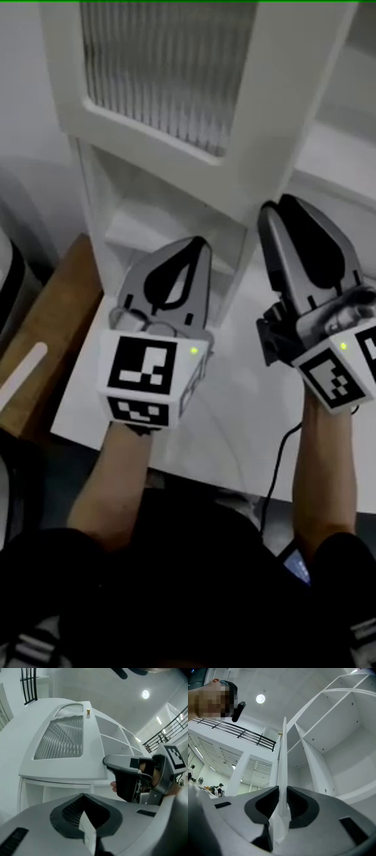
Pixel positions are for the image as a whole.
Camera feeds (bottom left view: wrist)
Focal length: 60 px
3D dist the surface at (86, 743) to the door @ (62, 737) ... 0.104 metres.
farther target (the door @ (62, 737), the surface at (111, 715)) ... The surface at (111, 715).
the surface at (70, 727) z distance from camera ... 0.219 metres.
camera distance difference the surface at (33, 788) vs the surface at (34, 768) ... 0.045 metres.
the surface at (110, 741) observed depth ... 0.461 metres.
the surface at (86, 743) depth from viewpoint ... 0.175 metres.
